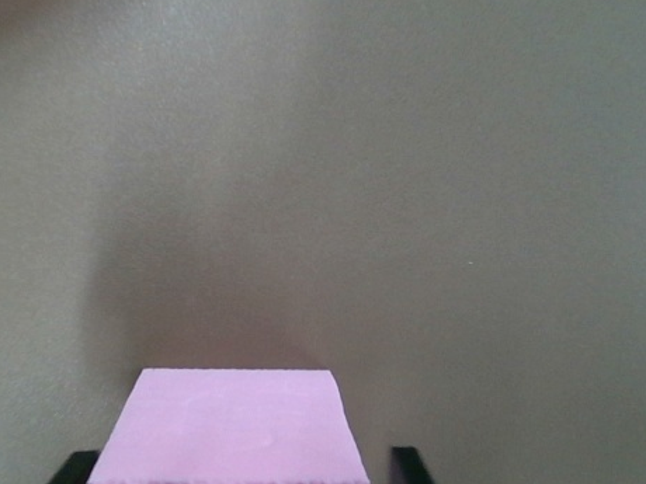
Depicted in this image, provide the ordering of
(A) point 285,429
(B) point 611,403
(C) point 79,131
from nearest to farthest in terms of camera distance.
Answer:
(A) point 285,429
(C) point 79,131
(B) point 611,403

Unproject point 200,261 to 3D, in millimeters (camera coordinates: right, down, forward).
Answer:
(-37, 6, 163)

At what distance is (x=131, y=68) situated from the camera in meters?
0.153

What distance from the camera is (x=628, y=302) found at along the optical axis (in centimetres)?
18.2

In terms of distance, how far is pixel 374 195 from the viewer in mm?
167

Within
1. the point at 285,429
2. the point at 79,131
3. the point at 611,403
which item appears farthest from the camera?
the point at 611,403

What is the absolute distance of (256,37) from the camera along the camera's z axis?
15.6 cm

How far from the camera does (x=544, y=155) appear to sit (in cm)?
17.2

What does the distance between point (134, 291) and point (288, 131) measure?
6.7 centimetres

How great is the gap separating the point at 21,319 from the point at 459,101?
0.147 m

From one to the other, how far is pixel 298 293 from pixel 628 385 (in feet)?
0.378

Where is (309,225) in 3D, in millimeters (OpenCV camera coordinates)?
(-4, -5, 165)

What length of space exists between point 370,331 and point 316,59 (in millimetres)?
84

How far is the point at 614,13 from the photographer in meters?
0.169

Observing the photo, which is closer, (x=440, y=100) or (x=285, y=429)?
(x=285, y=429)

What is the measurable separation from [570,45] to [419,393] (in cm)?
11.6

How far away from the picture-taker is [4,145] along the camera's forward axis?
15.1cm

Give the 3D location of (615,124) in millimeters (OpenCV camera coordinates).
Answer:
(89, -36, 173)

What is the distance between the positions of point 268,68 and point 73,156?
62 mm

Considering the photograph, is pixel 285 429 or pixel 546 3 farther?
pixel 546 3

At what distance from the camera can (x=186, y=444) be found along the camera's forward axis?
11.9 centimetres

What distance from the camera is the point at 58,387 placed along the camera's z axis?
0.528 feet

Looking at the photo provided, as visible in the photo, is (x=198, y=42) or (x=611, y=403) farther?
(x=611, y=403)
